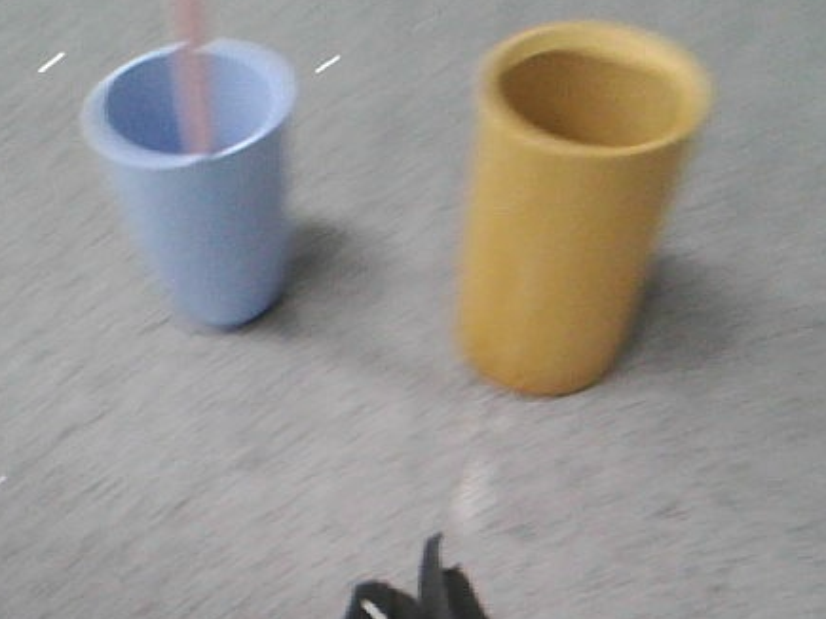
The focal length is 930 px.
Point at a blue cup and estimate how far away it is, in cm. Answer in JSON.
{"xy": [206, 217], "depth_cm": 37.1}
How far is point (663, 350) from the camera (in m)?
0.432
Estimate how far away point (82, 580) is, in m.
0.361
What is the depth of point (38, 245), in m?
0.479
